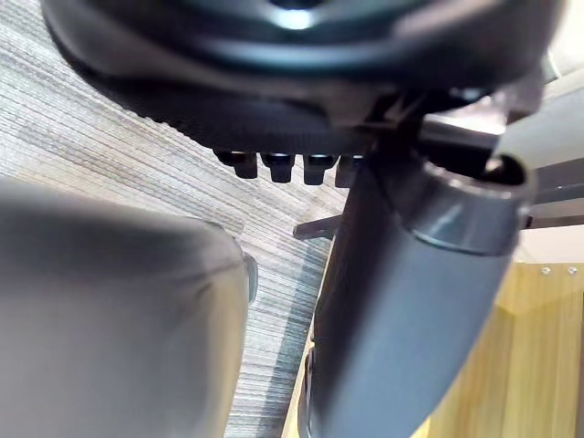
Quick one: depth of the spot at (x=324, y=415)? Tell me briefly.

Maybe 0.056m.

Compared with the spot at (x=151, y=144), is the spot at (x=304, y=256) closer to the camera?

no

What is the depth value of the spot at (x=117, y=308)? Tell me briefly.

0.138m.

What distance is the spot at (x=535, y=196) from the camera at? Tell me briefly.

The depth is 0.220m.

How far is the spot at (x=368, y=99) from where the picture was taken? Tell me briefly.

It's about 0.042m away.

